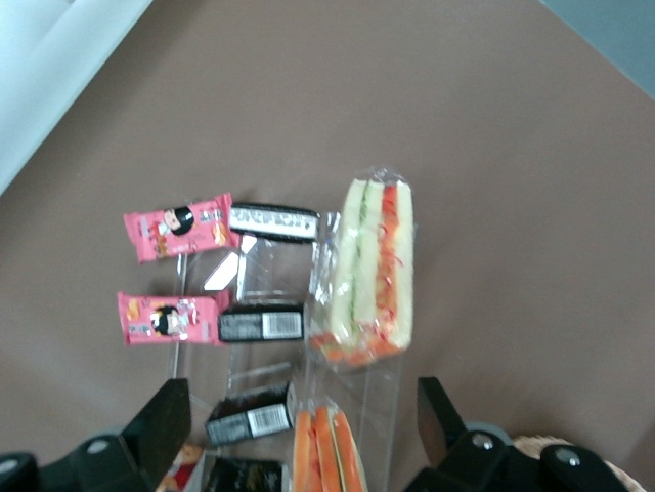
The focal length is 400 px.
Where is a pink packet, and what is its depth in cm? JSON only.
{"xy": [167, 233], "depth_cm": 41.0}
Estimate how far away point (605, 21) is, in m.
0.474
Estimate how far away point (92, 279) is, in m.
0.478
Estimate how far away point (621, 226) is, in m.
0.478
